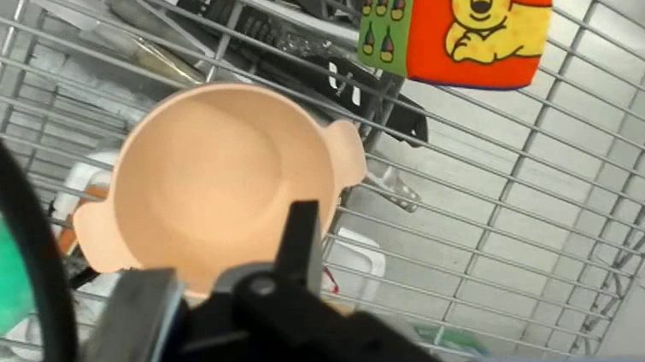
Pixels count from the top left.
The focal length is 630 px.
> In this picture, how far from the camera is the spot at pixel (220, 102)?
[A] 0.20m [B] 0.33m
B
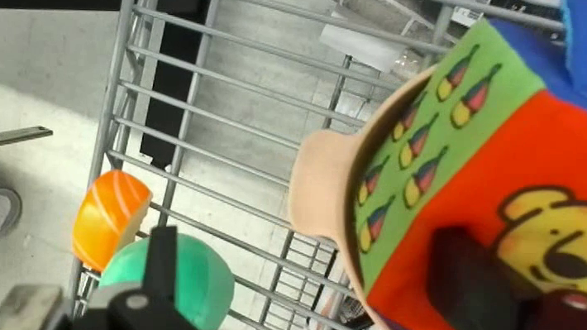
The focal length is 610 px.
> In this picture, how far from the camera is the spot at pixel (9, 175)?
[A] 1.29m [B] 2.28m
A
